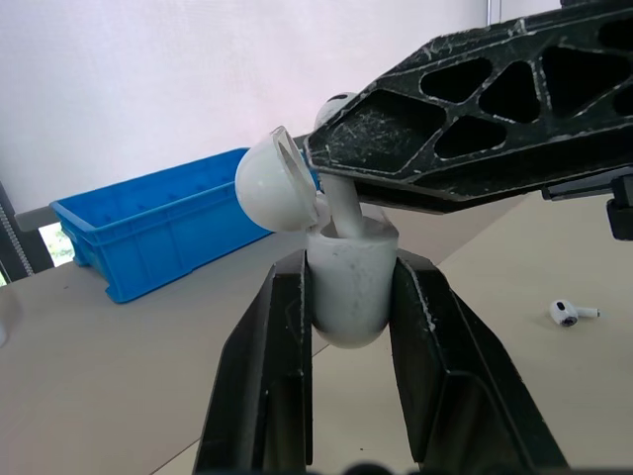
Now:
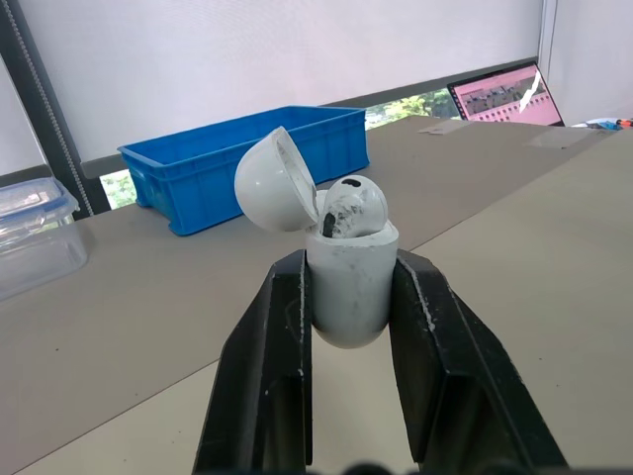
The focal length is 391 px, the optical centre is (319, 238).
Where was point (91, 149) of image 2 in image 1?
[27, 201]
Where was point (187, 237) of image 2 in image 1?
[126, 304]
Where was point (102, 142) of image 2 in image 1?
[38, 194]
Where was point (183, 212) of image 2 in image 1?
[120, 277]
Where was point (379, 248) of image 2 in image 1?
moved
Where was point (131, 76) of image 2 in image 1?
[69, 123]
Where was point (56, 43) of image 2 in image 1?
out of view
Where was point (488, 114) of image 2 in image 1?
hidden
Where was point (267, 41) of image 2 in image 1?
[217, 82]
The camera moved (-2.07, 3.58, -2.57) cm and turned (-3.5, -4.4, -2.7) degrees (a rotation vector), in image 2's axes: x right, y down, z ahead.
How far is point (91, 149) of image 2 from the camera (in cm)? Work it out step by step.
In image 1: (27, 201)
Lens distortion: too large to triangulate
Depth by eye ~ 64.1 cm
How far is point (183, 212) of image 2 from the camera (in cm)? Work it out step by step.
In image 1: (120, 277)
Lens distortion: small
Corrected for the turn = (120, 277) rotated by (3.5, 4.4, 2.7) degrees = (156, 244)
Parallax in y = 244 - 212 = 32 px
Pixels from centre = 244 - 238 = 6 px
Depth = (focal length * move down - pixels from centre * move ahead) / parallax = (391 * 3.58 - 6 * (-2.57)) / 32 = (1399.78 - (-15.42)) / 32 = 1415.2 / 32 = 44.2 cm
